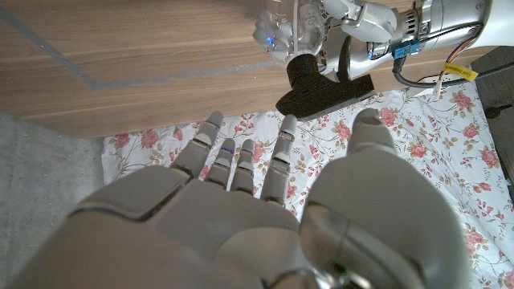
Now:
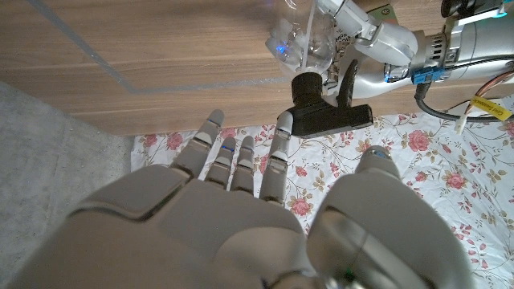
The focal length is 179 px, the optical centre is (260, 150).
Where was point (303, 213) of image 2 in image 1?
[288, 196]
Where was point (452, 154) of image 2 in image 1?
[414, 127]
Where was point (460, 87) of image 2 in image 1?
[418, 64]
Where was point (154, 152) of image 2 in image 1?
[128, 152]
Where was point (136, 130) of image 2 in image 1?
[105, 130]
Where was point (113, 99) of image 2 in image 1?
[74, 96]
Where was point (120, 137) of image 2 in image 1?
[87, 140]
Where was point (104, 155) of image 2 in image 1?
[69, 161]
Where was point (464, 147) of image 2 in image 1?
[424, 120]
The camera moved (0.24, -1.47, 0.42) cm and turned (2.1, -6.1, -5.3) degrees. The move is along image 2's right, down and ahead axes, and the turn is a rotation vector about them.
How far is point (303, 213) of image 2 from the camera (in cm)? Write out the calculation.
Same point in image 1: (288, 196)
Lens distortion: small
With the camera's turn undone = (288, 196) rotated by (-2.1, 6.1, 5.3) degrees = (303, 208)
Disparity in y = 208 - 213 = -5 px, too small to triangulate
Depth by eye ~ 64.0 cm
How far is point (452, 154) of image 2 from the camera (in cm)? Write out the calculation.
Same point in image 1: (414, 127)
Lens distortion: small
With the camera's turn undone = (414, 127) rotated by (-2.1, 6.1, 5.3) degrees = (452, 148)
Disparity in y = 148 - 154 = -6 px, too small to triangulate
Depth by eye ~ 69.4 cm
